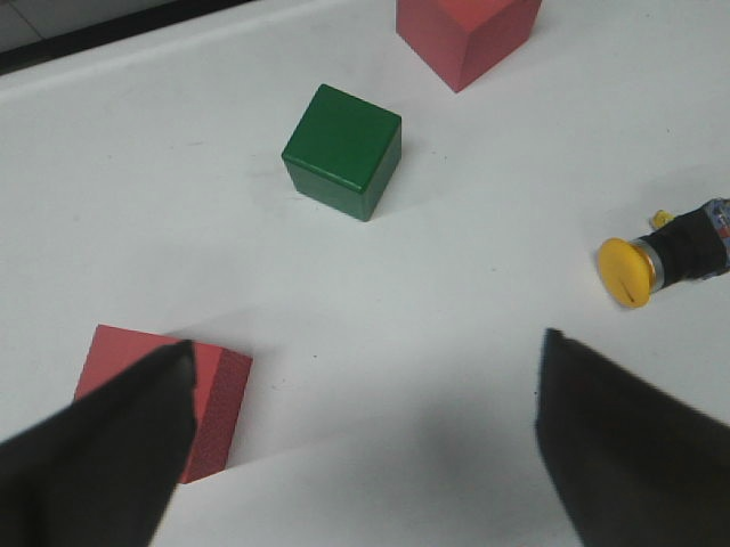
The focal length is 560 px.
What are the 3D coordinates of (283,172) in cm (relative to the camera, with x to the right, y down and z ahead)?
(-5.1, -4.7, 34.4)

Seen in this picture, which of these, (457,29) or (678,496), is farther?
(457,29)

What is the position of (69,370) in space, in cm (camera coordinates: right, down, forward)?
(-16.7, 6.9, 31.8)

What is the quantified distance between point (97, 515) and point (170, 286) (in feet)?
0.876

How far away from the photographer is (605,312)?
311mm

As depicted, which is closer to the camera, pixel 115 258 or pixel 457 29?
pixel 457 29

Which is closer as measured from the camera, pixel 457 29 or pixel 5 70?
pixel 457 29

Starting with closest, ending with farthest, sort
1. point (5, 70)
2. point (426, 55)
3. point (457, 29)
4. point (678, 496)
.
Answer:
point (678, 496) → point (457, 29) → point (426, 55) → point (5, 70)

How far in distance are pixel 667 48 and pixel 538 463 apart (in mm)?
262

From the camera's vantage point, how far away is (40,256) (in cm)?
33.8

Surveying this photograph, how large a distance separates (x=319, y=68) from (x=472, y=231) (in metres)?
0.145

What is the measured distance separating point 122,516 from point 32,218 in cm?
31.8

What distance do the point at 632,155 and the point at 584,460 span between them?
0.937 ft

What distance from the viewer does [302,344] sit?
1.036ft

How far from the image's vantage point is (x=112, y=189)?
1.141 ft

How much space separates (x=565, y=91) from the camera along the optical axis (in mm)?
347

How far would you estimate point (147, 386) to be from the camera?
0.287 feet

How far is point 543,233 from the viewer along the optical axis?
325 millimetres

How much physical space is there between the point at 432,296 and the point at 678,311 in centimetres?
13.3

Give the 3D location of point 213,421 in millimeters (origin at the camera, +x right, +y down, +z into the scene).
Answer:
(-72, 82, 266)

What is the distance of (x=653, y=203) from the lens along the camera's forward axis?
1.068ft

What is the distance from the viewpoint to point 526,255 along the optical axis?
322 mm

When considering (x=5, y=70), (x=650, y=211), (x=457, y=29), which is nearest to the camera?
(x=457, y=29)
